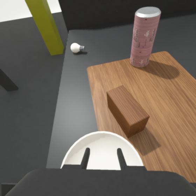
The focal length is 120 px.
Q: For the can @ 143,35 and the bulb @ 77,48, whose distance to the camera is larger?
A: The bulb is deeper.
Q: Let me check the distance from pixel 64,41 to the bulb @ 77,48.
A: Around 2423 mm.
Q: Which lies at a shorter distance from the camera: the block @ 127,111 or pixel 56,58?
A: Should be the block @ 127,111.
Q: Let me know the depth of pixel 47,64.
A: Pixel 47,64 sits about 2086 mm away.
